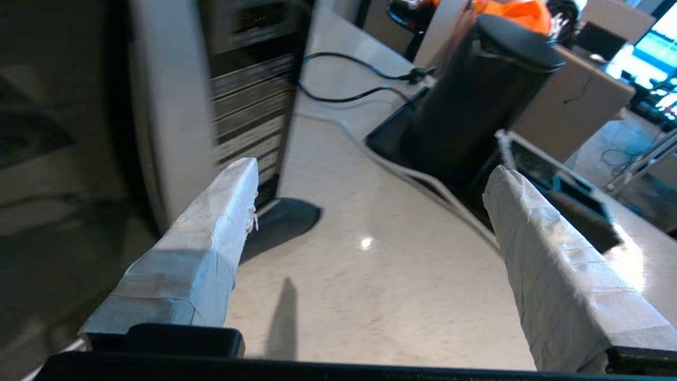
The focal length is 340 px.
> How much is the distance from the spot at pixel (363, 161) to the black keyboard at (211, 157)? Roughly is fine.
not visible
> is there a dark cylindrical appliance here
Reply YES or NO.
YES
